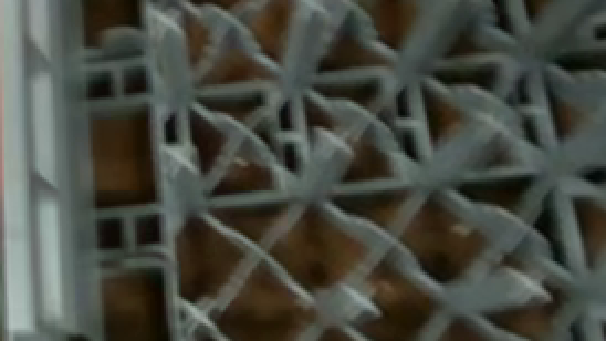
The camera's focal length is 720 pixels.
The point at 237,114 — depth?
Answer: Around 33.6 cm.
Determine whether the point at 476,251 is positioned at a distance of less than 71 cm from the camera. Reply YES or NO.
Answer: YES
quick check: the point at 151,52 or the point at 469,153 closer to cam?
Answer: the point at 469,153
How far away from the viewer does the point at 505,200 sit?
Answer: 33.5 cm.
